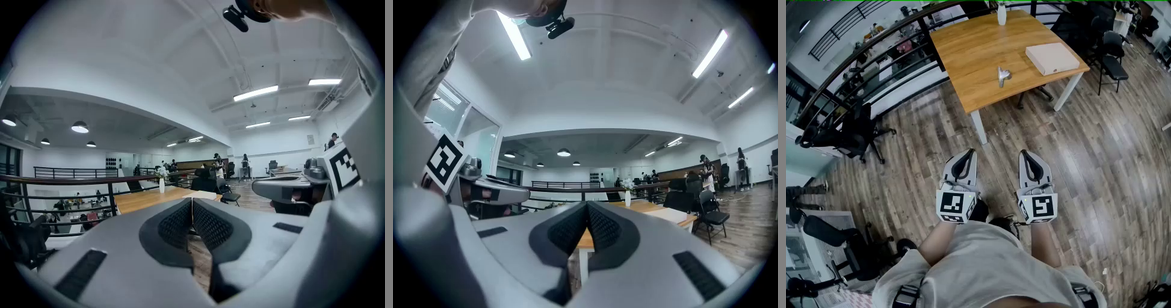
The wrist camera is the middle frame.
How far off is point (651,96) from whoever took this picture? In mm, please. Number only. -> 1983
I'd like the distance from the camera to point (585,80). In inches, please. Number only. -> 69.2
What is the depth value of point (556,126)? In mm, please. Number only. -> 1772
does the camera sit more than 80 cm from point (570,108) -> Yes
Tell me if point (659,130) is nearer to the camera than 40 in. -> No
